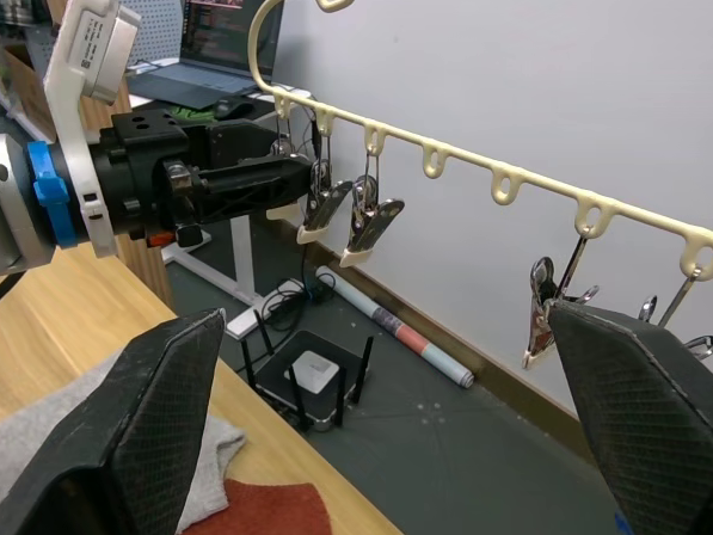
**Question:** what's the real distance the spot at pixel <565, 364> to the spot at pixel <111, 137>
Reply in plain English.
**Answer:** approx 21.6 cm

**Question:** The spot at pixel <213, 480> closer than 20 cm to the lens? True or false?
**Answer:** False.

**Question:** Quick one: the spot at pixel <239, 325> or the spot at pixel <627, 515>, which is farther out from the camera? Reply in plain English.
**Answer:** Farther: the spot at pixel <239, 325>

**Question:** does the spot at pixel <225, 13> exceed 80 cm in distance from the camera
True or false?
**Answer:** True.

